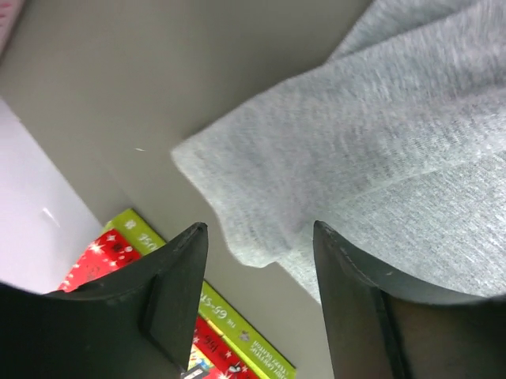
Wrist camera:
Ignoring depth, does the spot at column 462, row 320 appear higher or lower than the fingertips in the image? In the image, the spot at column 462, row 320 appears lower than the fingertips.
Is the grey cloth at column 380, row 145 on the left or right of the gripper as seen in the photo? The grey cloth at column 380, row 145? right.
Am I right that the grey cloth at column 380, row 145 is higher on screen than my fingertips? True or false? True.
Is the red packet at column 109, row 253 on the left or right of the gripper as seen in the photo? The red packet at column 109, row 253? left.
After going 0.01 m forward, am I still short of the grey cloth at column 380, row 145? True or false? True.
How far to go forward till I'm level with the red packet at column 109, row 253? 25 mm along the approach axis.
